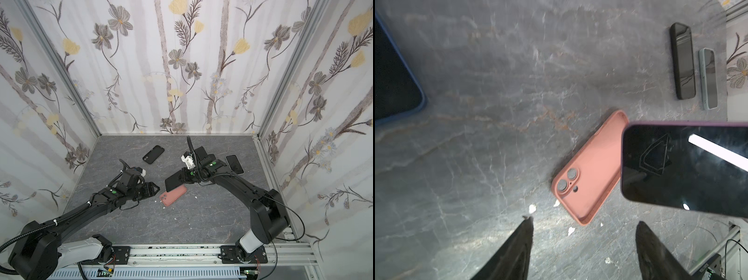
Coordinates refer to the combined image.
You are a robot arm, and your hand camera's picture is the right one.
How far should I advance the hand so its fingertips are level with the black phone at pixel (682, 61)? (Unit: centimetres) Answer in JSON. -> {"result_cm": 30.7}
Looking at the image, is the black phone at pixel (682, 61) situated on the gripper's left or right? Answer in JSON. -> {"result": "right"}
